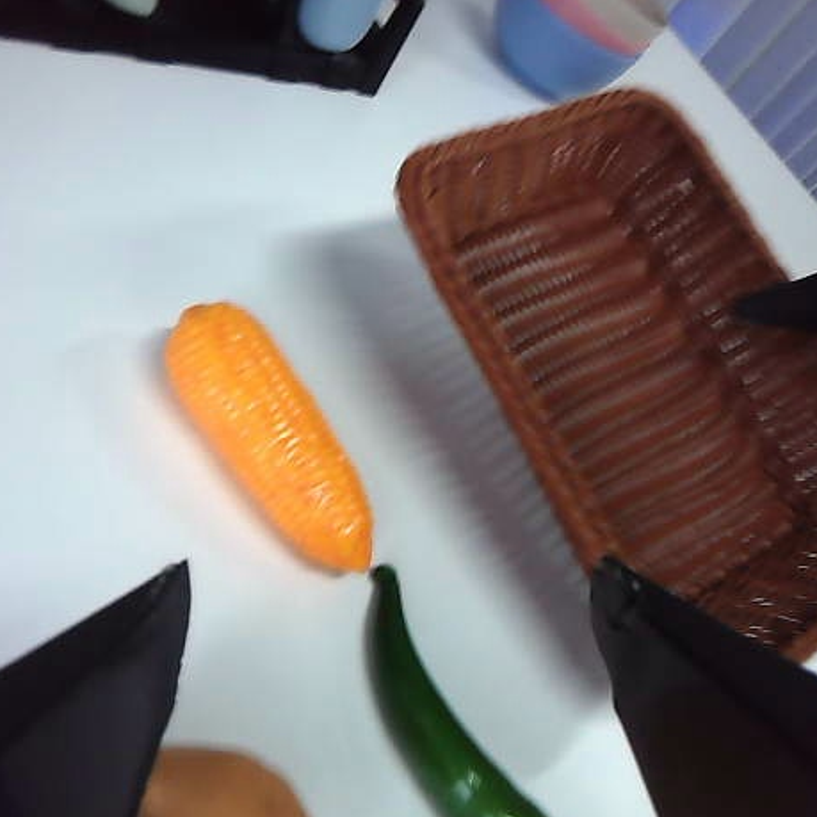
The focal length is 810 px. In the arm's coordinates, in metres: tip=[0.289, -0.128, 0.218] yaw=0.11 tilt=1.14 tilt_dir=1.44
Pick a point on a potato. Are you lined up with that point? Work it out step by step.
Potato: at (221, 807)
Where the gripper would land if it went straight down: (173, 811)
Error right in the image ≈ 0.013 m
Error up in the image ≈ 0.003 m
Image right, in the arm's axes = (cos(yaw), sin(yaw)) = (cos(0.11), sin(0.11)) = (0.994, 0.110)
Image up, in the arm's axes = (-sin(yaw), cos(yaw)) = (-0.110, 0.994)
Move = error right × image right + error up × image up = 0.013 × (0.994, 0.110) + 0.003 × (-0.110, 0.994) = (0.013, 0.004) m
Goal = tip + move = (0.289, -0.128) + (0.013, 0.004) = (0.302, -0.124) m
Length of the move = √(0.013² + 0.004²) = 0.014 m
Lined up (within 0.02 m)? 0.014 < 0.02, so yes
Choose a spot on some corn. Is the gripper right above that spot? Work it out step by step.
Corn: at (271, 429)
Where the gripper would land if it went straight down: (173, 811)
Error right in the image ≈ 0.016 m
Error up in the image ≈ 0.152 m
Image right, in the arm's axes = (cos(yaw), sin(yaw)) = (cos(0.11), sin(0.11)) = (0.994, 0.110)
Image up, in the arm's axes = (-sin(yaw), cos(yaw)) = (-0.110, 0.994)
Move = error right × image right + error up × image up = 0.016 × (0.994, 0.110) + 0.152 × (-0.110, 0.994) = (-0.001, 0.153) m
Goal = tip + move = (0.289, -0.128) + (-0.001, 0.153) = (0.288, 0.025) m
Length of the move = √((-0.001)² + 0.153²) = 0.153 m
Lined up (within 0.02 m)? 0.153 ≥ 0.02, so no
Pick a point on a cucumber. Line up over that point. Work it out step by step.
Cucumber: at (442, 727)
Where the gripper would land if it went straight down: (173, 811)
Error right in the image ≈ 0.106 m
Error up in the image ≈ 0.053 m
Image right, in the arm's axes = (cos(yaw), sin(yaw)) = (cos(0.11), sin(0.11)) = (0.994, 0.110)
Image up, in the arm's axes = (-sin(yaw), cos(yaw)) = (-0.110, 0.994)
Move = error right × image right + error up × image up = 0.106 × (0.994, 0.110) + 0.053 × (-0.110, 0.994) = (0.100, 0.064) m
Goal = tip + move = (0.289, -0.128) + (0.100, 0.064) = (0.389, -0.064) m
Length of the move = √(0.100² + 0.064²) = 0.119 m
Already lined up (within 0.02 m)? 0.119 ≥ 0.02, so no
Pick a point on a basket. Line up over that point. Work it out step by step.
Basket: at (664, 387)
Where the gripper would land if it went straight down: (173, 811)
Error right in the image ≈ 0.240 m
Error up in the image ≈ 0.257 m
Image right, in the arm's axes = (cos(yaw), sin(yaw)) = (cos(0.11), sin(0.11)) = (0.994, 0.110)
Image up, in the arm's axes = (-sin(yaw), cos(yaw)) = (-0.110, 0.994)
Move = error right × image right + error up × image up = 0.240 × (0.994, 0.110) + 0.257 × (-0.110, 0.994) = (0.210, 0.282) m
Goal = tip + move = (0.289, -0.128) + (0.210, 0.282) = (0.499, 0.154) m
Length of the move = √(0.210² + 0.282²) = 0.352 m
Already lined up (within 0.02 m)? 0.352 ≥ 0.02, so no
